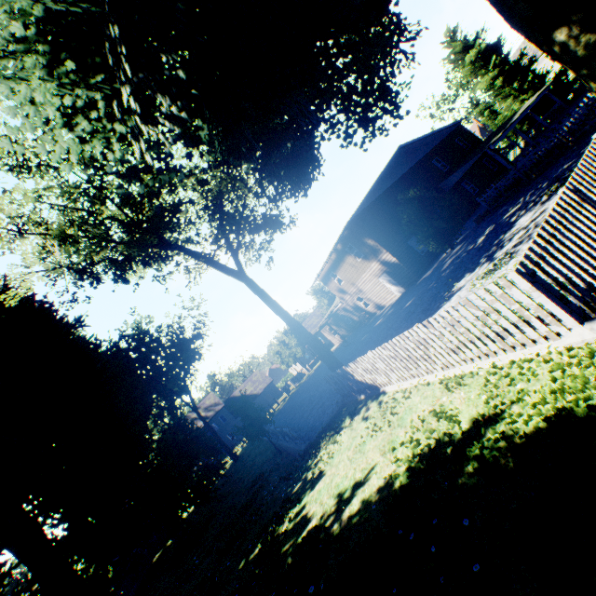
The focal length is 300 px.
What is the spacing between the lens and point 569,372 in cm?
388

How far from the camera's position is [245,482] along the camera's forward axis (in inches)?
861

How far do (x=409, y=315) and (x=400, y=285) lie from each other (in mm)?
9640

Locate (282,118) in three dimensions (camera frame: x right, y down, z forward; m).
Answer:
(-0.85, -9.93, 16.50)

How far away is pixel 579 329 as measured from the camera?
406 centimetres

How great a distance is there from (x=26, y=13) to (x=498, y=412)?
12.7m

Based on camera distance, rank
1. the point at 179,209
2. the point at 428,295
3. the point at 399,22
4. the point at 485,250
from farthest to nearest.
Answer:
the point at 179,209 > the point at 399,22 > the point at 428,295 > the point at 485,250

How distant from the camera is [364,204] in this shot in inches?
969

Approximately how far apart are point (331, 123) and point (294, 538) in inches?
624

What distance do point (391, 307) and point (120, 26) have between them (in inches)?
837

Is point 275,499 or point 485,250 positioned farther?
point 485,250

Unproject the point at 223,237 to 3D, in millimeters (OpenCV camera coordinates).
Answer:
(-4883, -4023, 19656)

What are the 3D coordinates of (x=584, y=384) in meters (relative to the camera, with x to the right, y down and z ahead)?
(3.42, 1.03, 3.55)

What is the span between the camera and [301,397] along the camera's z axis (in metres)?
27.7

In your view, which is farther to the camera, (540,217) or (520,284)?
(540,217)

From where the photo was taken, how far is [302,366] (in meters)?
64.9

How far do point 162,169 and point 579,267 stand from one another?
15.7 meters

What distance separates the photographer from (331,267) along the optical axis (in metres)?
29.6

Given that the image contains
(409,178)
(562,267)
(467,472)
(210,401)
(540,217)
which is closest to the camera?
(467,472)

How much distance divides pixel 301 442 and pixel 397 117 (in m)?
14.8

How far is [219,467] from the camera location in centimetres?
2192

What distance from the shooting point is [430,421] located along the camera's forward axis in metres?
5.78

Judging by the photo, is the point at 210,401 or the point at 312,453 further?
the point at 210,401
